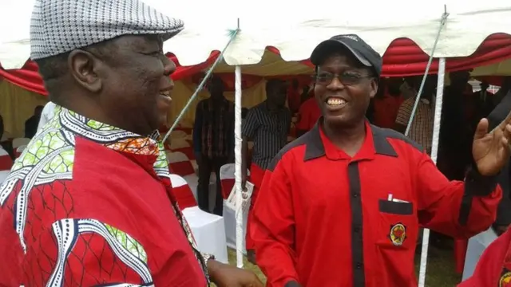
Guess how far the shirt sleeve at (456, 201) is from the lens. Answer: 275.2cm.
